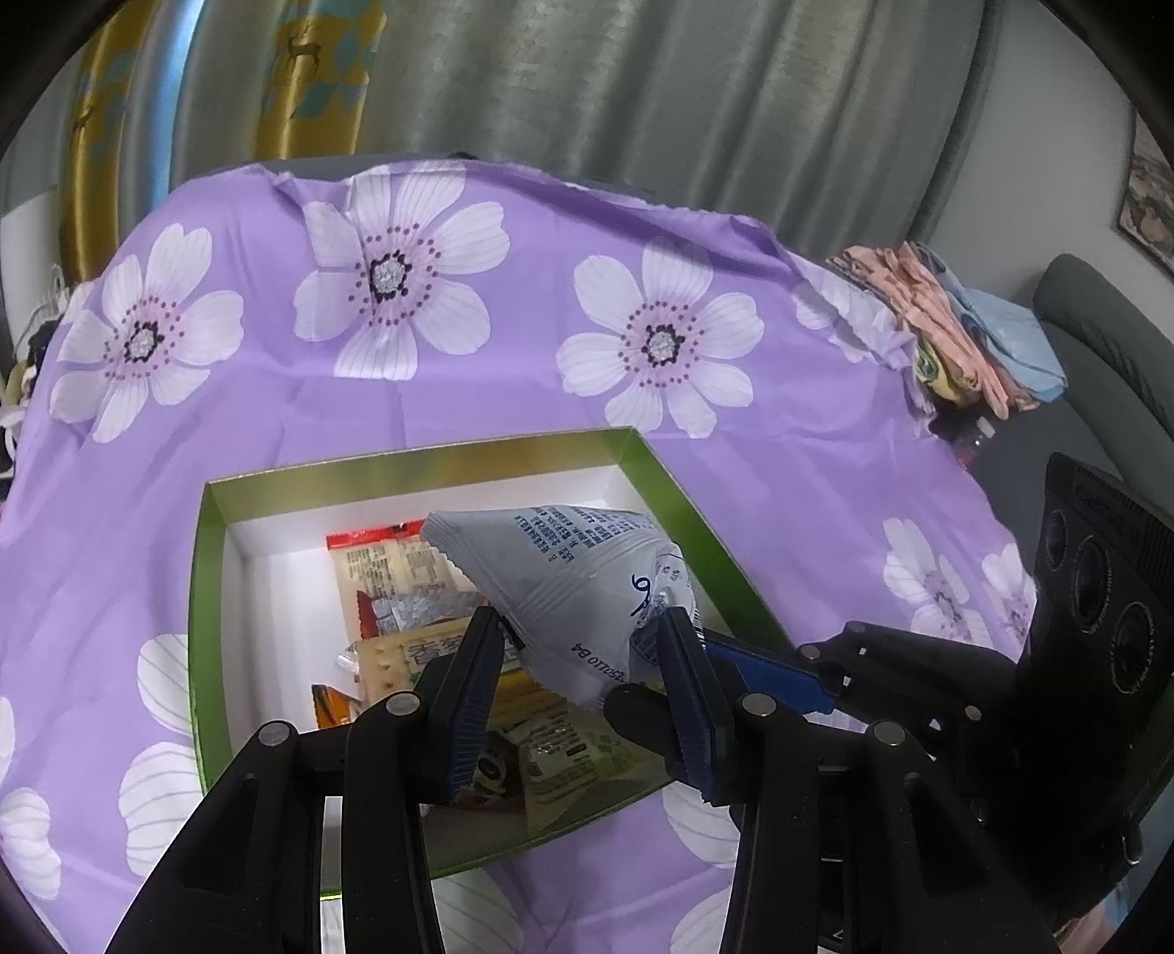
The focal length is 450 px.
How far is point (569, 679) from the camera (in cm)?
10.6
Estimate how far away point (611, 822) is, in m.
0.186
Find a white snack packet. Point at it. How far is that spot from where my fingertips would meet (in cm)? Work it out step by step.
Where the fingertips would meet: pixel (582, 619), depth ≈ 13.1 cm
White snack packet: pixel (577, 577), depth ≈ 10.4 cm
Forward = object depth - fingertip depth = 10.4 - 13.1 = -2.7 cm
Right of the fingertips ≈ -0.1 cm
Down from the fingertips ≈ -1.7 cm
Total distance = sqrt(forward^2 + right^2 + down^2) = sqrt((-2.7)^2 + (-0.1)^2 + (-1.7)^2) = 3.2 cm
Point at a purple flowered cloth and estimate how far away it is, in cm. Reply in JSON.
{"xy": [271, 319], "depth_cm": 34.6}
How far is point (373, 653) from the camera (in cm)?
17.1
